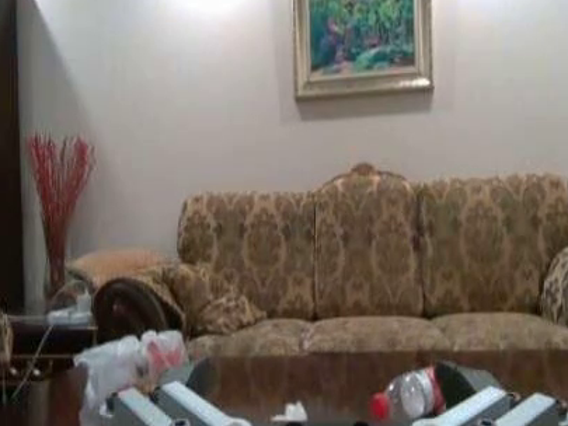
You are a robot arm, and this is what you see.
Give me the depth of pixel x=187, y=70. Approximately 2916 millimeters
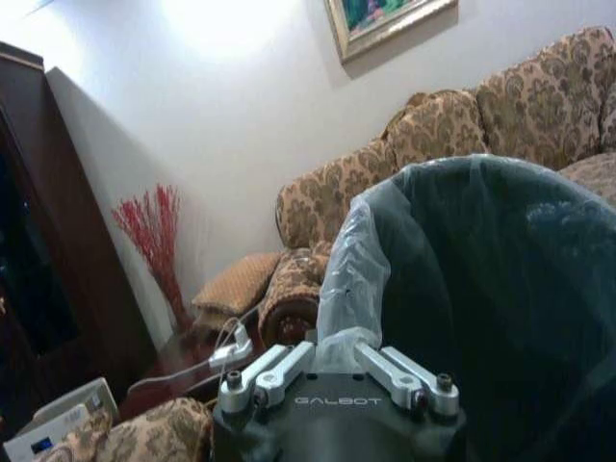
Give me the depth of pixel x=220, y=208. Approximately 2229 millimeters
